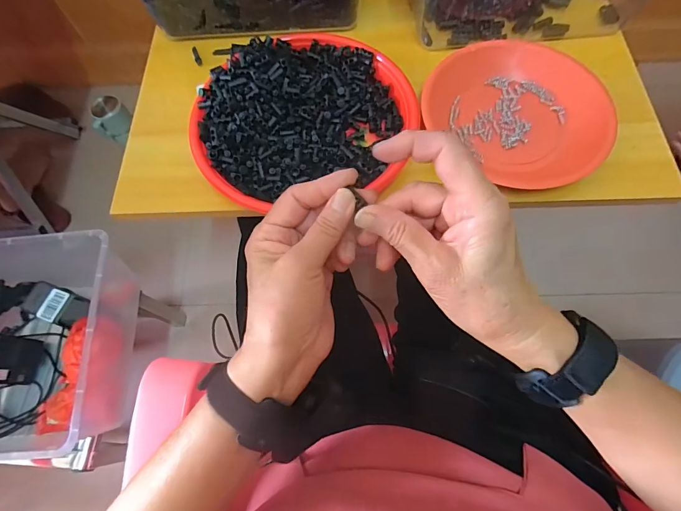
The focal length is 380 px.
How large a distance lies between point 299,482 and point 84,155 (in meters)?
1.148

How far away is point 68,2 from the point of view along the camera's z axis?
3.197 ft

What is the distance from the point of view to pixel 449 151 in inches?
8.16

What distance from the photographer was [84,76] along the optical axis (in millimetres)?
1199

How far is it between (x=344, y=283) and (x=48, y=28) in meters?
1.130

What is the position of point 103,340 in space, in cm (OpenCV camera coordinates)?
(-34.7, 12.4, 55.3)

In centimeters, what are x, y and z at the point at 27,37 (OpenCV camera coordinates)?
(-83.7, -58.2, 101.2)

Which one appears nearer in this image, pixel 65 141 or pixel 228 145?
pixel 228 145

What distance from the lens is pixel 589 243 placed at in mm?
957

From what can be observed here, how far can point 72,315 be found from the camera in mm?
634

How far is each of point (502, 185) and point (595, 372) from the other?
0.226 m

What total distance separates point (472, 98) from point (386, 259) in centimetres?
28.5

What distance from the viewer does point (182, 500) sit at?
0.232m

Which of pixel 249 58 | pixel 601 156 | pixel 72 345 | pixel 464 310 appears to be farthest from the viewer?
pixel 72 345

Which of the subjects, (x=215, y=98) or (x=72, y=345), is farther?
(x=72, y=345)

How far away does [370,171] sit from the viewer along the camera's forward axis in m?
0.381

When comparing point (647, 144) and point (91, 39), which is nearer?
point (647, 144)

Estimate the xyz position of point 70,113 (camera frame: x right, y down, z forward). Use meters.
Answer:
(-0.807, -0.423, 1.131)

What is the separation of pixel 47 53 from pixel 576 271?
5.210 feet

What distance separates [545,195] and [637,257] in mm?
721

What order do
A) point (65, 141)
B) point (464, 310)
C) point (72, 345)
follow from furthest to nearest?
point (65, 141)
point (72, 345)
point (464, 310)

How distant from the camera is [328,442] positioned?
321 mm

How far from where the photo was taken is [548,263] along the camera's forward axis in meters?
1.015
